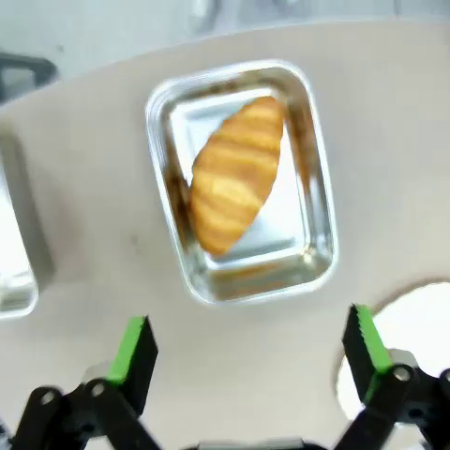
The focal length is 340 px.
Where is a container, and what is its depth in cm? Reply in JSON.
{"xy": [286, 253], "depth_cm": 32.1}
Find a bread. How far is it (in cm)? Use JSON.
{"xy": [234, 169], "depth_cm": 26.0}
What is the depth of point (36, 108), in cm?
28.5
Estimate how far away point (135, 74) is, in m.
0.28
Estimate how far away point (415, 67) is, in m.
0.28
